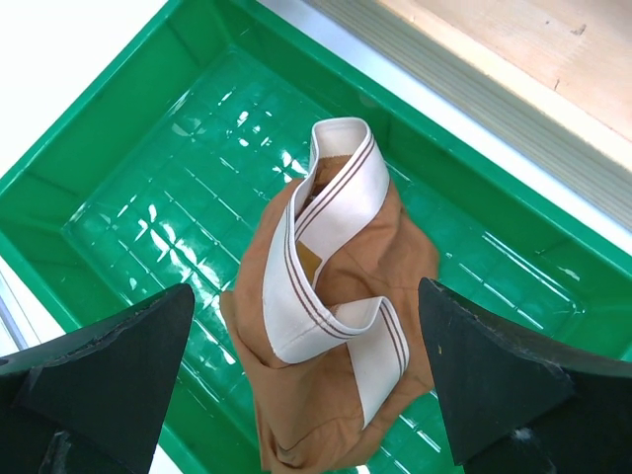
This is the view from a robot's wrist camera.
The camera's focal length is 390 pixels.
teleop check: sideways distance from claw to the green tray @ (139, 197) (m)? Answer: About 0.14 metres left.
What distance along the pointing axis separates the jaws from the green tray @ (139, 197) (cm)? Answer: About 15 centimetres.
